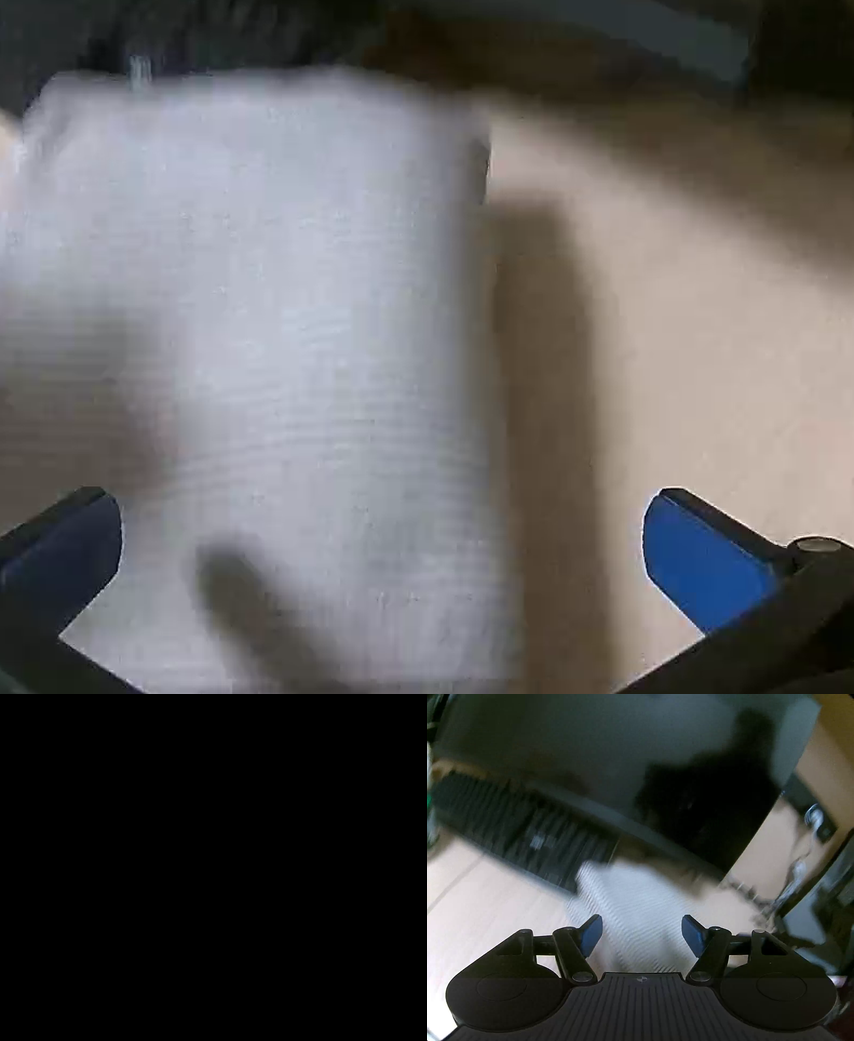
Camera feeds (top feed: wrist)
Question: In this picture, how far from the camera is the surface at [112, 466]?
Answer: 16.7 cm

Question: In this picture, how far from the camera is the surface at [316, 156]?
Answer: 21.5 cm

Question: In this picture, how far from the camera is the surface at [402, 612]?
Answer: 14.7 cm

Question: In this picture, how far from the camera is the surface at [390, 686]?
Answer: 14.1 cm

